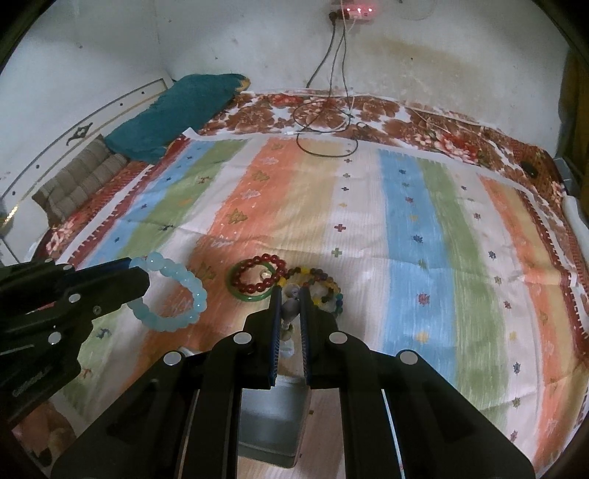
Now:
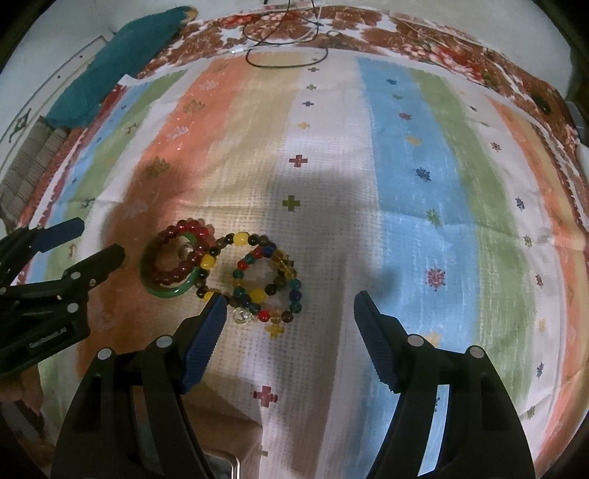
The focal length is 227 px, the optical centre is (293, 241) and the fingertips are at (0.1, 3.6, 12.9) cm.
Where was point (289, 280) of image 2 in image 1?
[336, 294]
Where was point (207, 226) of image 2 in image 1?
[280, 260]
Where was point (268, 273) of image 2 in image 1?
[322, 291]
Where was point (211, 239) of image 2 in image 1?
[284, 269]
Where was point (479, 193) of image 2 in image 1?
[456, 250]
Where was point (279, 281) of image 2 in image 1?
[329, 295]
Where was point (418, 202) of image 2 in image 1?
[413, 255]
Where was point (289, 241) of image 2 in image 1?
[335, 273]
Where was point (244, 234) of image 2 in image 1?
[307, 268]
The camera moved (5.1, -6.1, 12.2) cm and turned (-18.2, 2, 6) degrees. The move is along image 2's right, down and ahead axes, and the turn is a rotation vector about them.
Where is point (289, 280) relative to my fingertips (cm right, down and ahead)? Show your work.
In image 1: (336, 294)
Lens distortion: small
With the camera's turn undone = (336, 294) rotated by (18.2, -2, -6) degrees = (328, 217)
Shift in y = 217 - 280 = -63 px
Pixels from centre = 217 - 241 = -24 px
Depth = (focal length * move down - pixels from centre * move ahead) / shift = (227 * (-6.1) - (-24) * 12.2) / (-63) = (-1384.7 - (-292.8)) / (-63) = -1091.9 / (-63) = 17.3 cm
Right of the camera = (x - centre x) * depth / focal length = (289 - 293) * 17.3 / 227 = -0.3 cm
Down from the camera = (y - centre y) * depth / focal length = (280 - 241) * 17.3 / 227 = 3.0 cm
From the fingertips = (right, down, depth) - fingertips = (-0.3, 3.0, 17.3) - (0.1, 3.6, 12.9) = (-0.4, -0.6, 4.4) cm
If I closed now, would that point be between the fingertips? no
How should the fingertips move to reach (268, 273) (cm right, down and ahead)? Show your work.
In image 1: (322, 291)
Lens distortion: small
With the camera's turn undone = (322, 291) rotated by (18.2, -2, -6) degrees = (315, 215)
Shift in y = 215 - 273 = -58 px
Pixels from centre = 215 - 241 = -26 px
Depth = (focal length * move down - pixels from centre * move ahead) / shift = (227 * (-6.1) - (-26) * 12.2) / (-58) = (-1384.7 - (-317.2)) / (-58) = -1067.5 / (-58) = 18.4 cm
Right of the camera = (x - centre x) * depth / focal length = (268 - 293) * 18.4 / 227 = -2.0 cm
Down from the camera = (y - centre y) * depth / focal length = (273 - 241) * 18.4 / 227 = 2.6 cm
From the fingertips = (right, down, depth) - fingertips = (-2.0, 2.6, 18.4) - (0.1, 3.6, 12.9) = (-2.1, -1.0, 5.5) cm
If I closed now, would that point be between the fingertips? no
